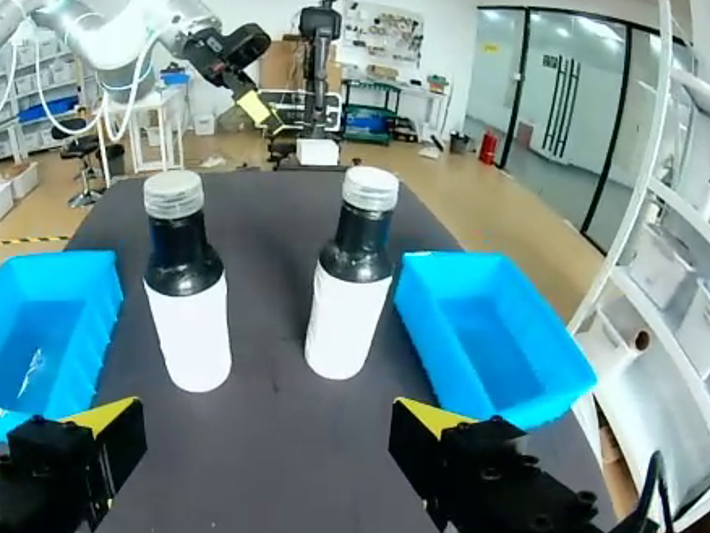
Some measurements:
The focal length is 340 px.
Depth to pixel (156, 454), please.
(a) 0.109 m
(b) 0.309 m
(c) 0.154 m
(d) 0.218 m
(d) 0.218 m
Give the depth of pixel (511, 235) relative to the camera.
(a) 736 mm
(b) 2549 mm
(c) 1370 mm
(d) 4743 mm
(b) 2549 mm
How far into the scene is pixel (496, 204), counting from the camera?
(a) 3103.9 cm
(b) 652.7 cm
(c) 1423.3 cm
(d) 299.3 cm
(d) 299.3 cm
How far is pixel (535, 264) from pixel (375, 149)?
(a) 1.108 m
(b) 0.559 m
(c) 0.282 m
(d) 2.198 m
(d) 2.198 m
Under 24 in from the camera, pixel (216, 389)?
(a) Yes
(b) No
(a) Yes
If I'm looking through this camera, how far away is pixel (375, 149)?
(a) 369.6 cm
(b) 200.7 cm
(a) 369.6 cm
